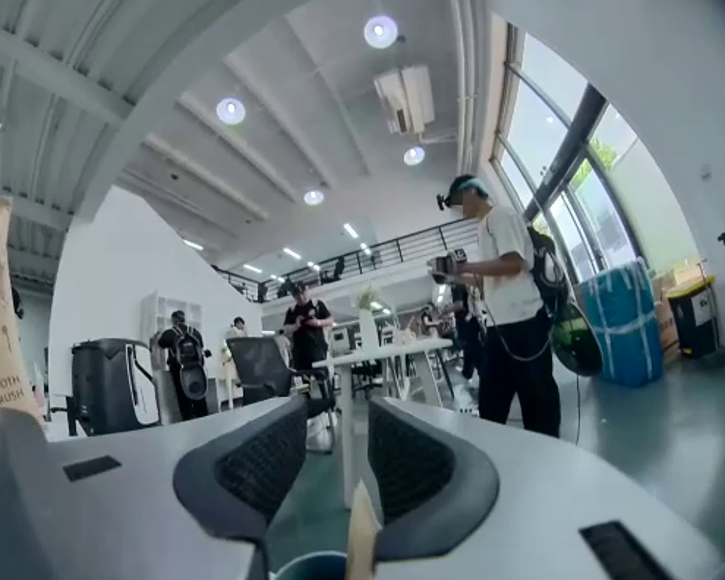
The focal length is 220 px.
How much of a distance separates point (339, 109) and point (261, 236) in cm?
481.6

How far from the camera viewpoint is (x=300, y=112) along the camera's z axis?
408.3cm

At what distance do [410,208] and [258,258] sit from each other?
209.59 inches

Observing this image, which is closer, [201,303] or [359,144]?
[201,303]

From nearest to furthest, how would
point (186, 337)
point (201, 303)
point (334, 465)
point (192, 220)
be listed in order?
1. point (334, 465)
2. point (186, 337)
3. point (201, 303)
4. point (192, 220)

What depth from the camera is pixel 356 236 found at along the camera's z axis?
7.21m

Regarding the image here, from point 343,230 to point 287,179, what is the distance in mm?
2341

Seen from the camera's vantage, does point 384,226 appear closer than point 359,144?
No

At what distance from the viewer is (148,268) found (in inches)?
97.14

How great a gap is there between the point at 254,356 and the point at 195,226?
7066 millimetres

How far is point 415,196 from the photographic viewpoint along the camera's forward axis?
239.06 inches

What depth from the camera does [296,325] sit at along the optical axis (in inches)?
87.26

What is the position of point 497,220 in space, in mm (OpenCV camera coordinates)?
(668, -339, 994)

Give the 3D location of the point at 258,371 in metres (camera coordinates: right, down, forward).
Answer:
(-0.722, 0.576, 1.395)

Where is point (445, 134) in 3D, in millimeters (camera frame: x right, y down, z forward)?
(2085, -3739, 4605)

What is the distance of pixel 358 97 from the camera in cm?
396.6

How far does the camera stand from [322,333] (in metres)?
2.39

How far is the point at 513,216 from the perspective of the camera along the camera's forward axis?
3.140 ft

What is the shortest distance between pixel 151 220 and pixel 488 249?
4.52 m

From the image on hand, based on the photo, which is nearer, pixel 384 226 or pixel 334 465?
pixel 334 465

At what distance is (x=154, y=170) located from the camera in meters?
3.78

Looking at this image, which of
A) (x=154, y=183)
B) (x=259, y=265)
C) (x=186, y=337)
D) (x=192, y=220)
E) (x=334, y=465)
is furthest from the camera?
(x=259, y=265)

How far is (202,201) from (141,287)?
4418 mm
